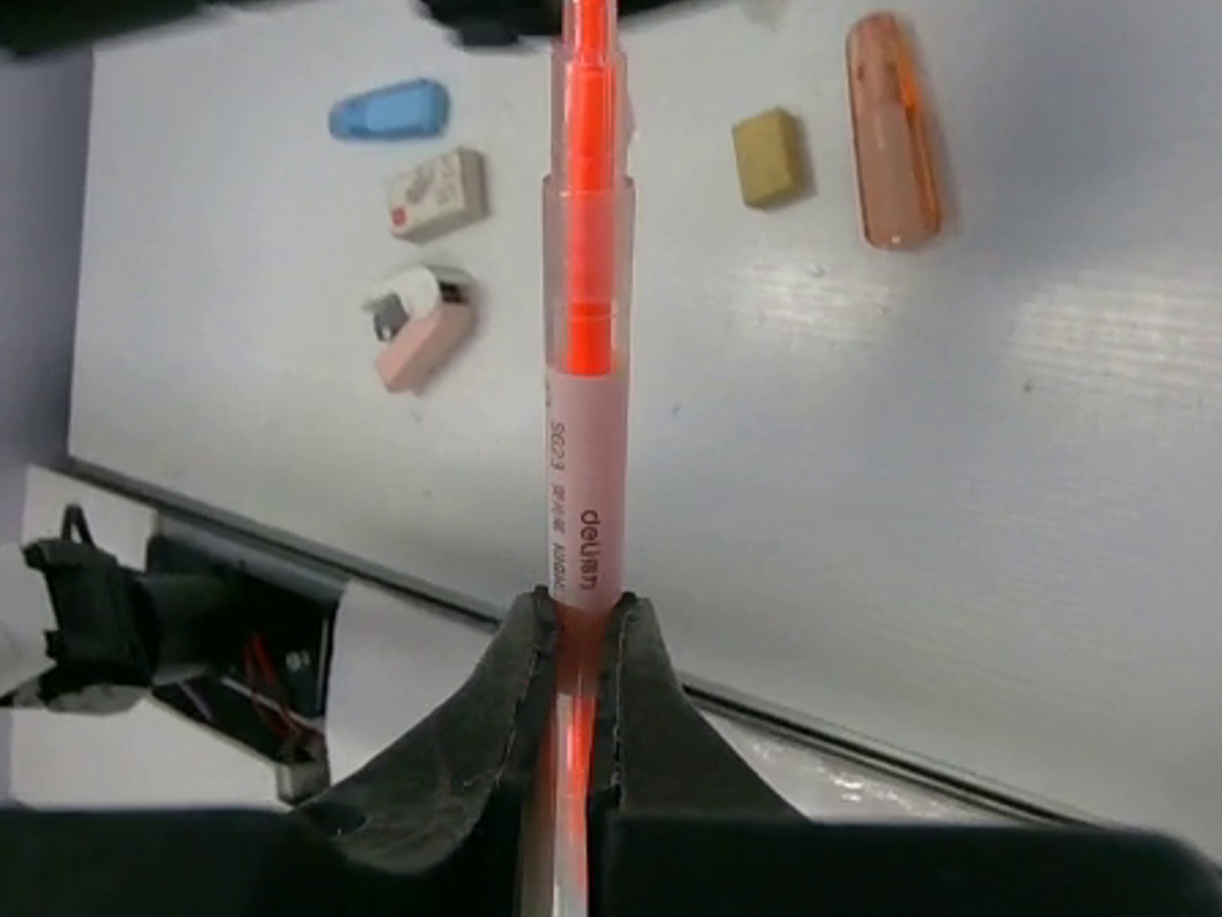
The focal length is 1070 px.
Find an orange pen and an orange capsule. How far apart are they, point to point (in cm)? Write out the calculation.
Orange pen: pixel (590, 200), depth ≈ 11.0 cm
Orange capsule: pixel (893, 154), depth ≈ 38.1 cm
Gap across the image ≈ 13.2 cm
Depth gap = 38.1 − 11.0 = 27.1 cm
Distance = √(gap across the image² + depth gap²) = √(13.2² + 27.1²) = 30.1 cm
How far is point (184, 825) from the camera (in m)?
0.034
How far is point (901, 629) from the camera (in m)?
0.394
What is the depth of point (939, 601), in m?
0.384
